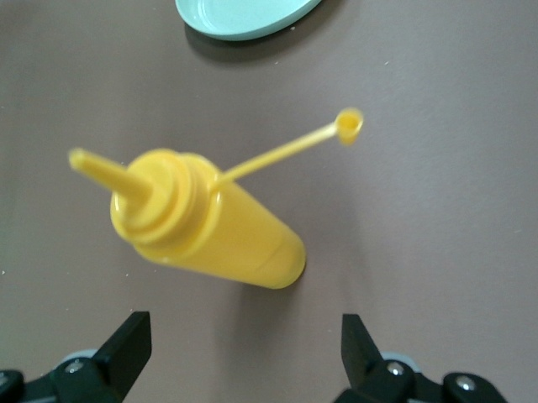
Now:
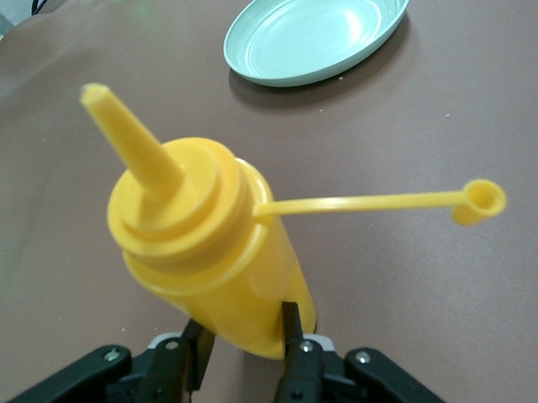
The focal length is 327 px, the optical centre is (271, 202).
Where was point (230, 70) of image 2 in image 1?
[185, 24]
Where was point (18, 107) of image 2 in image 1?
out of view
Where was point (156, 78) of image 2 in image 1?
[109, 33]
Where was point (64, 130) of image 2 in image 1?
[22, 96]
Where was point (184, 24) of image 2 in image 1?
out of view
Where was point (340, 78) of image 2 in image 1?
[292, 28]
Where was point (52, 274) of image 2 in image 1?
[49, 238]
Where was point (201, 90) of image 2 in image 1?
[159, 45]
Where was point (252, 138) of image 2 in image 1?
[216, 94]
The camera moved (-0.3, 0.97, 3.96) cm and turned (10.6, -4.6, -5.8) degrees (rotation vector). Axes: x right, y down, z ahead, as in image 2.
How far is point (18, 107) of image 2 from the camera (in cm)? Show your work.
Same point in image 1: out of view, so can't triangulate
Depth ≈ 57.0 cm
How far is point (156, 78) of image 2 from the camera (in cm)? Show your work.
Same point in image 1: (109, 33)
Lens distortion: small
Corrected for the turn = (109, 33) rotated by (-10.6, 4.6, 5.8) degrees = (164, 95)
Shift in y = 95 - 78 = 17 px
Pixels from centre = 95 - 202 = -107 px
Depth = (focal length · move down - pixels from centre · move ahead) / shift = (327 · 0.97 - (-107) · 3.96) / 17 = (317.19 - (-423.72)) / 17 = 740.91 / 17 = 43.6 cm
